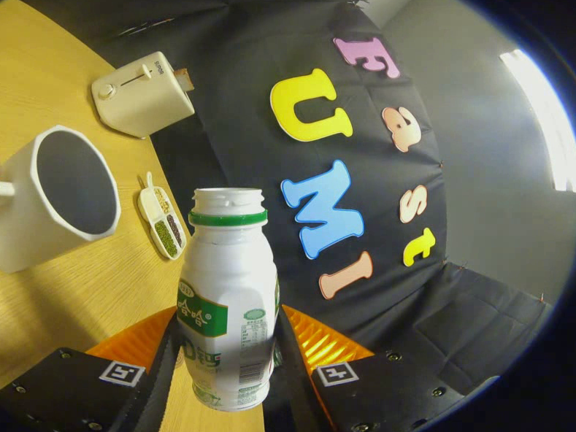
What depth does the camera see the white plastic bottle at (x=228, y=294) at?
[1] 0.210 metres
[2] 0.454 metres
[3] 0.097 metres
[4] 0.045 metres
3

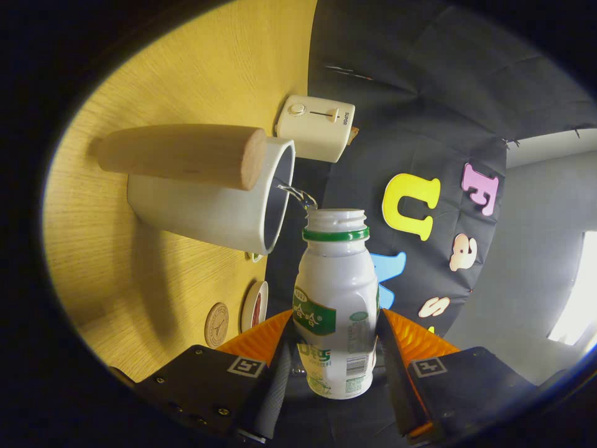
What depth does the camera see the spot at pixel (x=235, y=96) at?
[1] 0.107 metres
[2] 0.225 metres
2

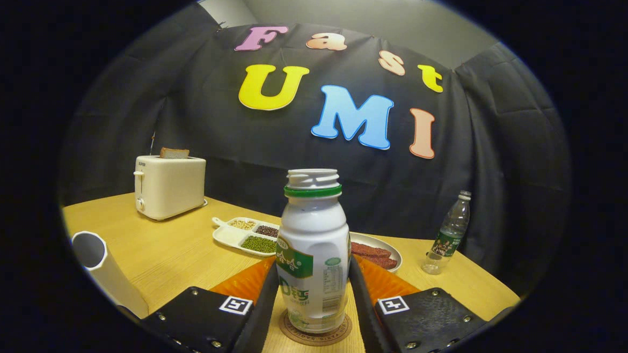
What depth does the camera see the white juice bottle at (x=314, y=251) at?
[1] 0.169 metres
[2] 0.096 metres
2

